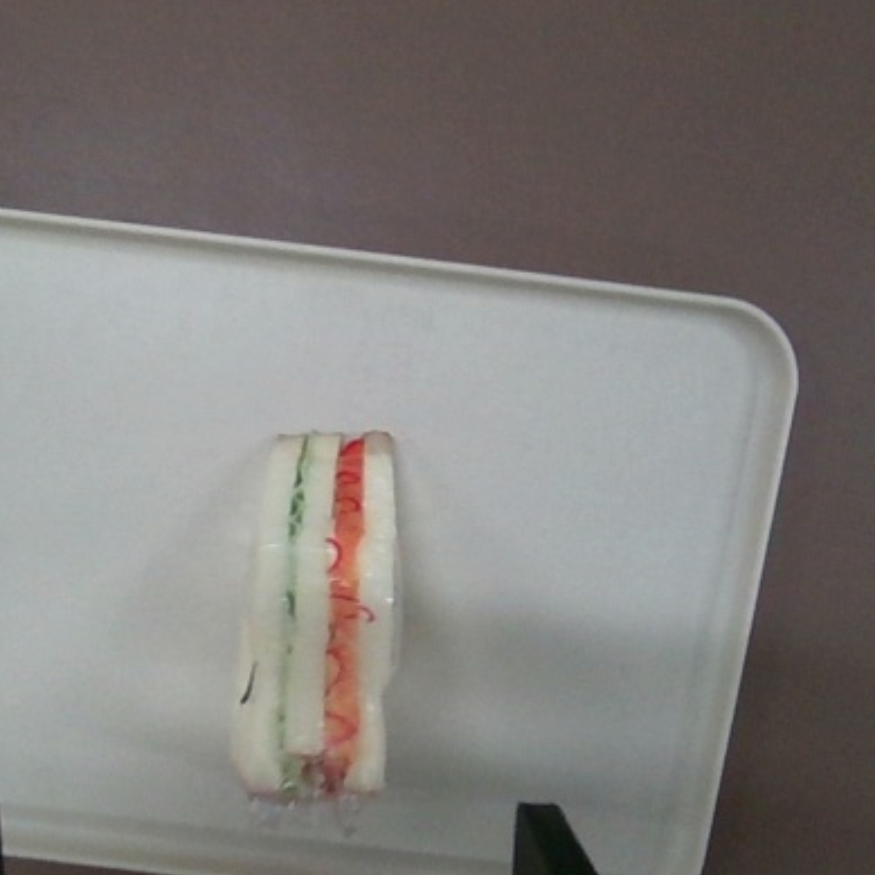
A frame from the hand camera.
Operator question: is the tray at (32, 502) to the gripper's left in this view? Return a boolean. true
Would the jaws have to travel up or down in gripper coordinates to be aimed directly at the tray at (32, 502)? up
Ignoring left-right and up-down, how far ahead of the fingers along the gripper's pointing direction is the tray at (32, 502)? 20 cm
